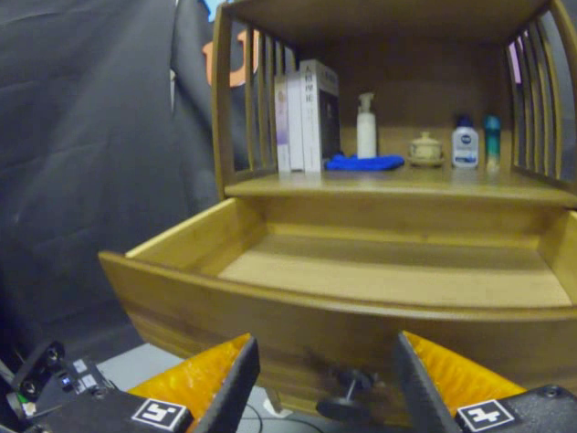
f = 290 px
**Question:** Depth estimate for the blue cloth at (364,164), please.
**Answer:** 0.556 m

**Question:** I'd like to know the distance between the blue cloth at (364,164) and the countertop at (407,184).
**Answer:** 0.199 m

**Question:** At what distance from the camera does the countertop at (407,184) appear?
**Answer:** 0.369 m

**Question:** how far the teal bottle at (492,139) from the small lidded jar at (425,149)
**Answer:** 0.172 m

